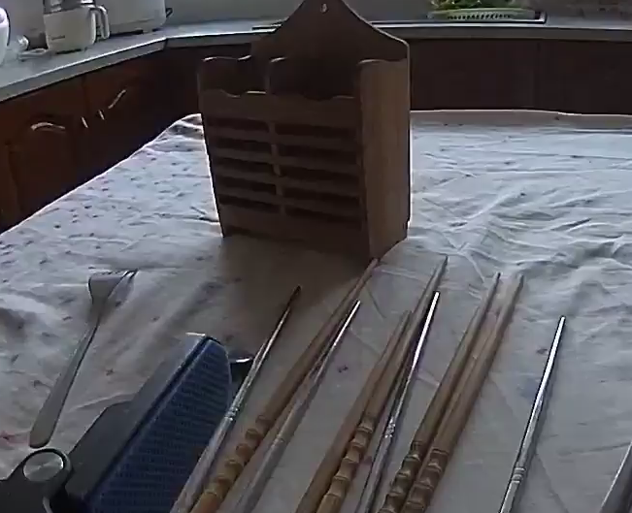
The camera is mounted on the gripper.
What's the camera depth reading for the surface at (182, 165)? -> 65.6 cm.
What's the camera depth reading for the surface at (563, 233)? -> 41.4 cm.
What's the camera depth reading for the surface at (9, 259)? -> 47.0 cm.
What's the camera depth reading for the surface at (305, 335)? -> 34.6 cm.
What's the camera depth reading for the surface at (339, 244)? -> 42.1 cm.
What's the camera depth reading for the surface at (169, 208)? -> 54.3 cm.
